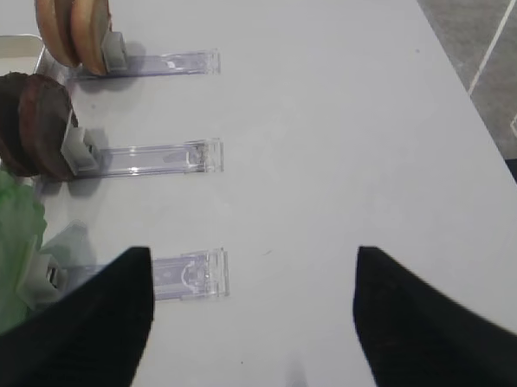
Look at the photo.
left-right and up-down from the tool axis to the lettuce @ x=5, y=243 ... left: 136 millimetres and down: 48 millimetres
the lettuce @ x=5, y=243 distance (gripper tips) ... 178 millimetres
